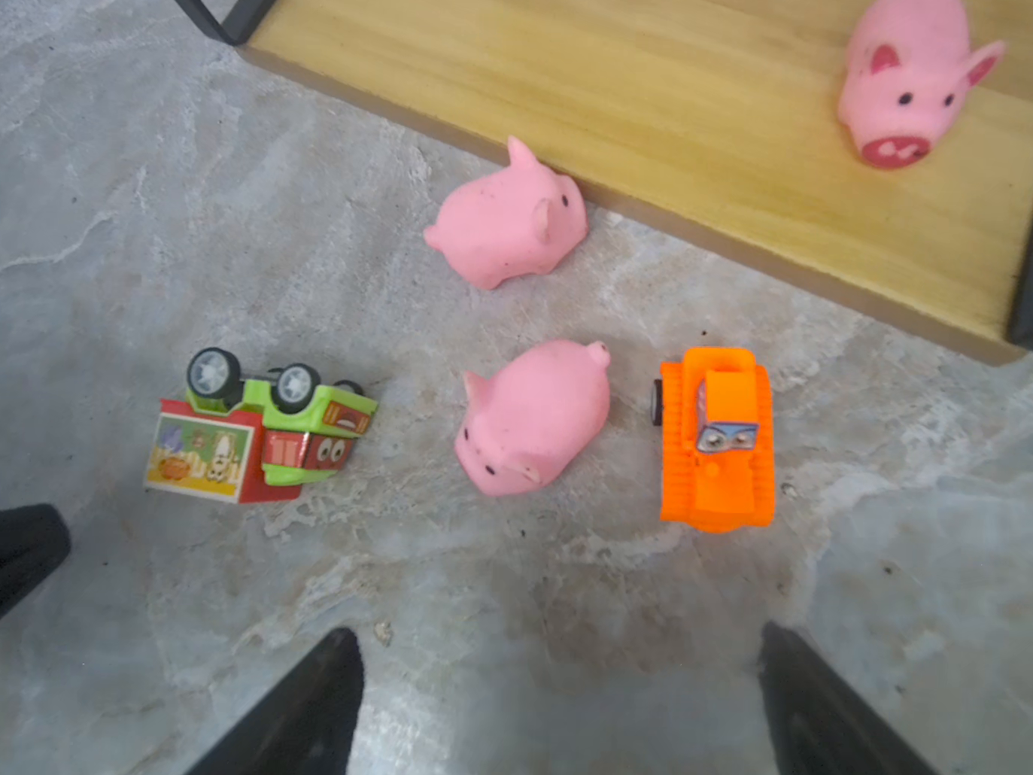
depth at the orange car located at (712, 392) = 120 millimetres.
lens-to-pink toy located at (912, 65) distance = 133 millimetres.
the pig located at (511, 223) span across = 40 millimetres.
